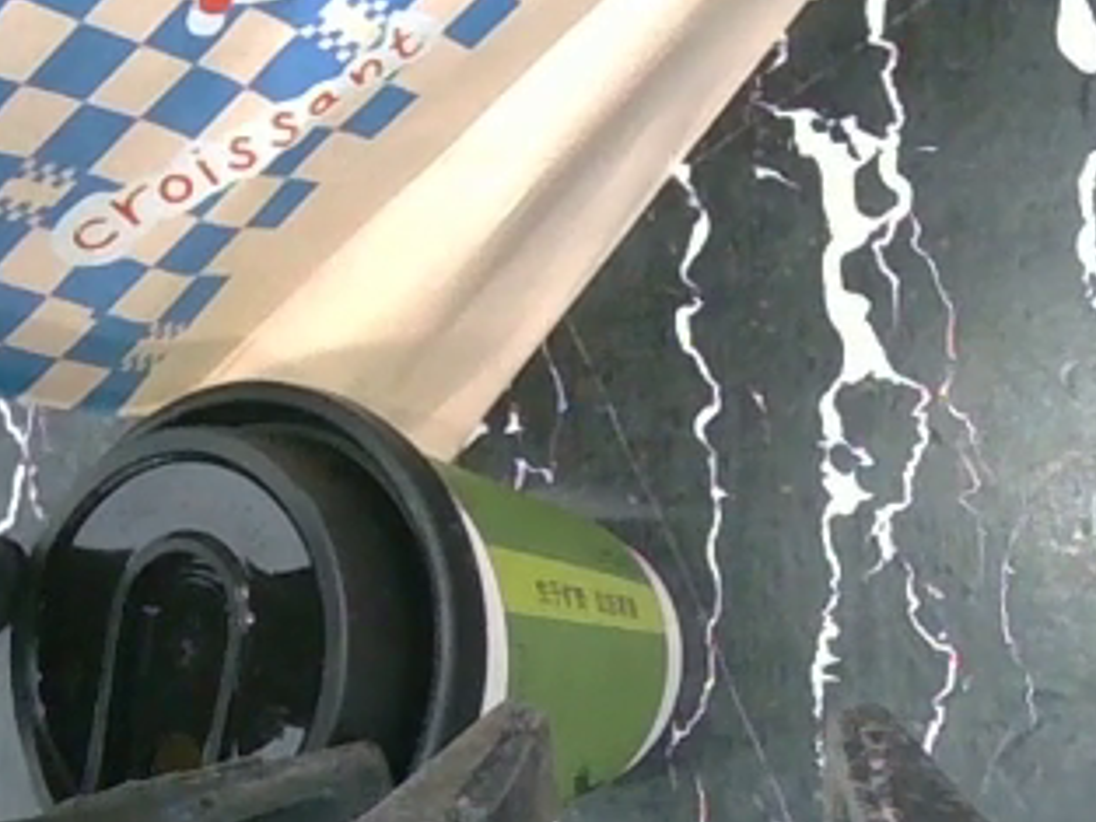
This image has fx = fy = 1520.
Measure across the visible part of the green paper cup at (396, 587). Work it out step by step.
Actual size ~ 12.2 cm
Endpoints: (29, 590), (659, 585)
Apparent size = sqrt((659 - 29)**2 + (590 - 585)**2) = 630 px
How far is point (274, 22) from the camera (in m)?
0.217
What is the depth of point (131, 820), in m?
0.170
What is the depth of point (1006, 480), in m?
0.313
